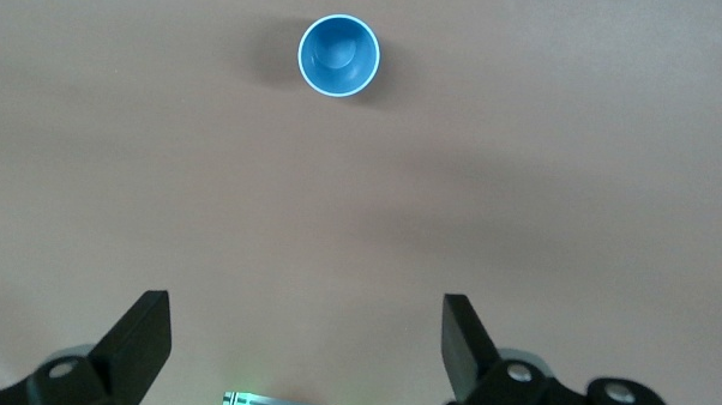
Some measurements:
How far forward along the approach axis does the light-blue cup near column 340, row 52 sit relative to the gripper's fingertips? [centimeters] 40.1 centimeters.
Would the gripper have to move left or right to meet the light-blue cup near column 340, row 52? Right.
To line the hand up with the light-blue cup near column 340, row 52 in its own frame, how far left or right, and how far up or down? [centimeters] 1.3 centimeters right and 11.2 centimeters up.
